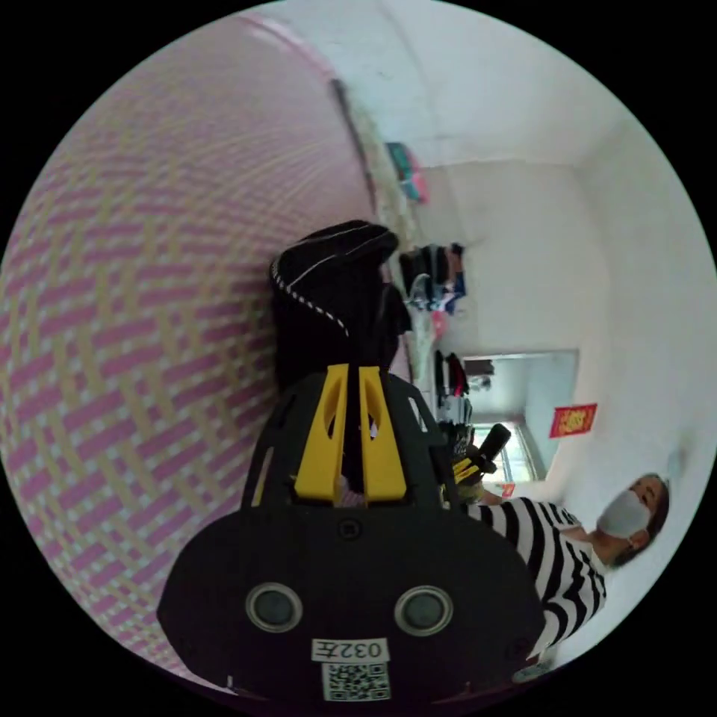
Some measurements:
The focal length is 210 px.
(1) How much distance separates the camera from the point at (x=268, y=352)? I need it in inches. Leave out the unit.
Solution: 8.5
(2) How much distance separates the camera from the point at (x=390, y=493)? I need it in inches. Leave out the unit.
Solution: 2.4
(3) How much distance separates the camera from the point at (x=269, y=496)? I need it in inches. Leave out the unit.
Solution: 2.3
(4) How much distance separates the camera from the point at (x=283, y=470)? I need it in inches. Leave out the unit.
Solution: 2.6
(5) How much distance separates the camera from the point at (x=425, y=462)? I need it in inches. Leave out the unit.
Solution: 2.7
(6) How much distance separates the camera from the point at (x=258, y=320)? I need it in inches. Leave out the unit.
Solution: 8.1
